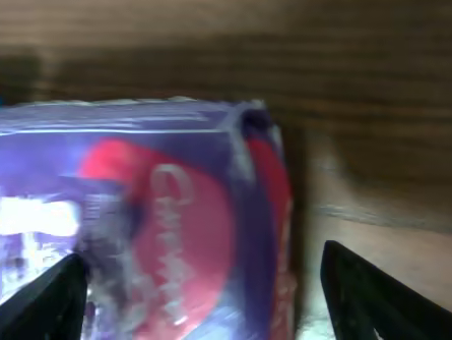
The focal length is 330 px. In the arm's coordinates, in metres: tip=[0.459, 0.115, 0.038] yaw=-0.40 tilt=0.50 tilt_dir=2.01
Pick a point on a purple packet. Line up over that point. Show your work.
Purple packet: at (127, 218)
Spot straight below the gripper: (193, 276)
Offset right in the picture ≈ -0.014 m
Offset up in the picture ≈ 0.019 m
Picture right, in the arm's axes = (cos(yaw), sin(yaw)) = (cos(-0.40), sin(-0.40)) = (0.921, -0.389)
Picture up, in the arm's axes = (-sin(yaw), cos(yaw)) = (0.389, 0.921)
Move = offset right * picture right + offset up * picture up = -0.014 * (0.921, -0.389) + 0.019 * (0.389, 0.921) = (-0.006, 0.023) m
Goal = tip + move = (0.459, 0.115) + (-0.006, 0.023) = (0.453, 0.138) m
Distance to move = sqrt((-0.006)^2 + 0.023^2) = 0.024 m
Already lined up (within 0.02 m)? 0.024 >= 0.02, so no
